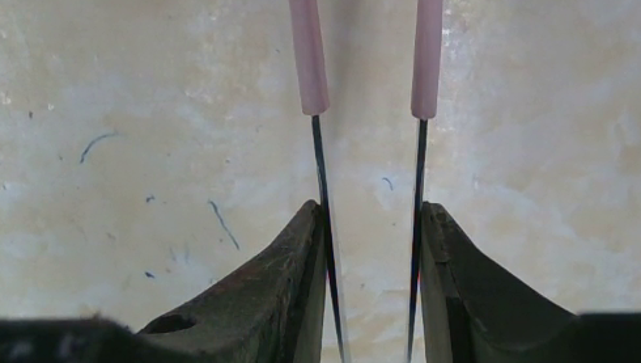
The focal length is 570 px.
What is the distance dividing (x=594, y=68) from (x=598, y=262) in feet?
0.298

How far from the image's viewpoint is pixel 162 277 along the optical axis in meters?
0.243

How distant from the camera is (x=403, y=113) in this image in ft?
0.678

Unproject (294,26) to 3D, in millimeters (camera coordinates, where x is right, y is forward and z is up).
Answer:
(-8, 184, 50)

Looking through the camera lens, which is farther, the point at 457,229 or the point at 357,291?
the point at 357,291

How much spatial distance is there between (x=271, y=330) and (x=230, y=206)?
0.154 metres

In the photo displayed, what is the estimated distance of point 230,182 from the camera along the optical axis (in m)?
0.221

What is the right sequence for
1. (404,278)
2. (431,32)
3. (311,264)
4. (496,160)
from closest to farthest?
(311,264), (431,32), (496,160), (404,278)

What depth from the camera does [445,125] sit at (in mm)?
208

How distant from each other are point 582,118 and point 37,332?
209 mm

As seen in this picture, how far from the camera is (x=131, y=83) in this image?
0.203 metres

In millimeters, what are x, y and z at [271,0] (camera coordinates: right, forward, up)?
(-16, 188, 60)

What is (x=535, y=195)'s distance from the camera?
0.223 metres

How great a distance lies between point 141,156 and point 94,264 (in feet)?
0.174

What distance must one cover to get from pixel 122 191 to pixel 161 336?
0.162 metres

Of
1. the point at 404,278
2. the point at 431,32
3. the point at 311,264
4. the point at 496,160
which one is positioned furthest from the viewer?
the point at 404,278

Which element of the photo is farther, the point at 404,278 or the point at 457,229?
the point at 404,278

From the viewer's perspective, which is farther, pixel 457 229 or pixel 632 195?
pixel 632 195

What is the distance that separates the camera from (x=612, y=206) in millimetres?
225

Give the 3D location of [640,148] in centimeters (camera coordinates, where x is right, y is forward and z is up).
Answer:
(12.8, 21.2, 1.3)

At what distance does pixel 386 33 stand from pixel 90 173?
0.394 feet

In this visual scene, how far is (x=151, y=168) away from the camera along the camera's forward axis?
219 mm

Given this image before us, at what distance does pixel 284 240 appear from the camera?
11.5 centimetres
